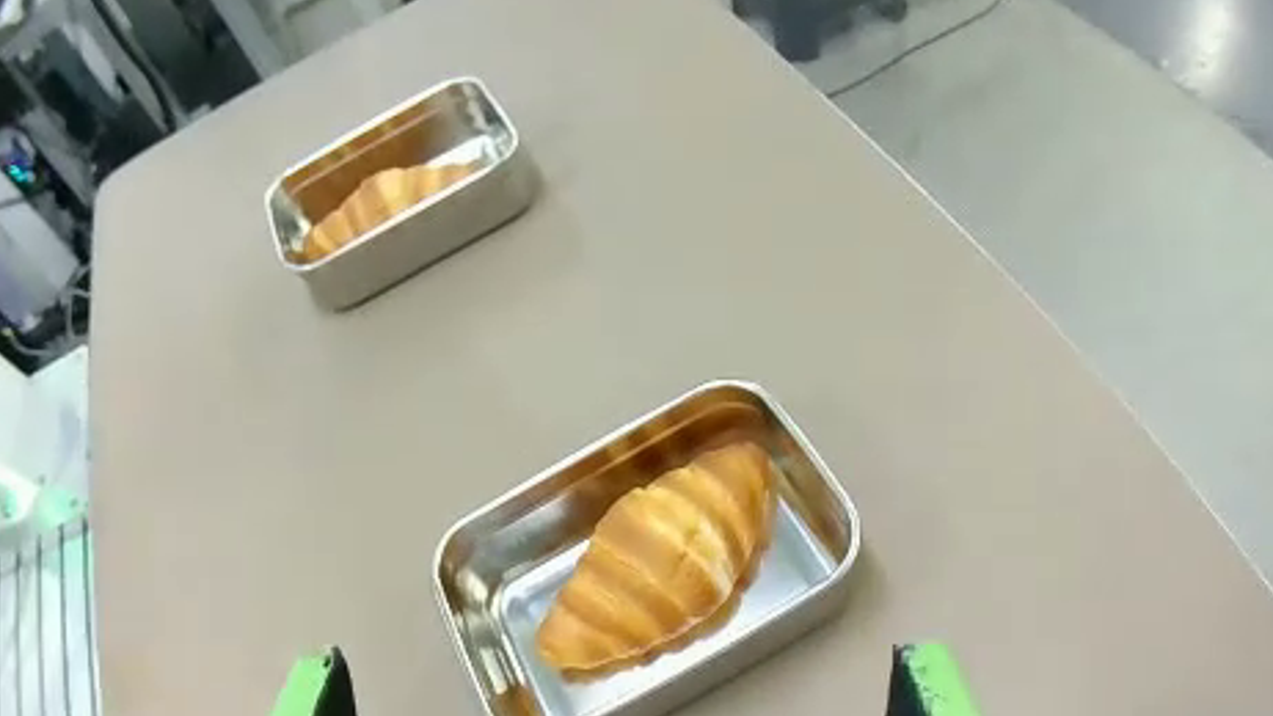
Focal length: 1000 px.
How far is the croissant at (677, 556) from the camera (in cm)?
49.3
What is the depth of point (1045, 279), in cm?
158.1
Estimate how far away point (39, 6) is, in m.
1.943
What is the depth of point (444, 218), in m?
0.667
